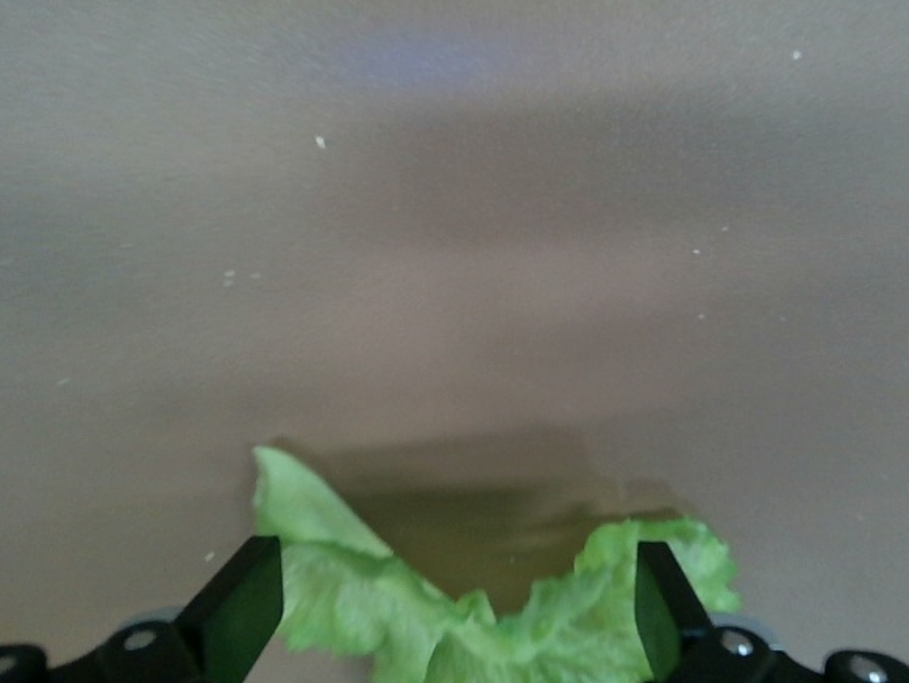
**Question:** Q: how far are the fingertips from the lettuce? [cm] Round it. Tell me briefly.
**Answer:** The Euclidean distance from the gripper fingertips to the lettuce is 4 cm.

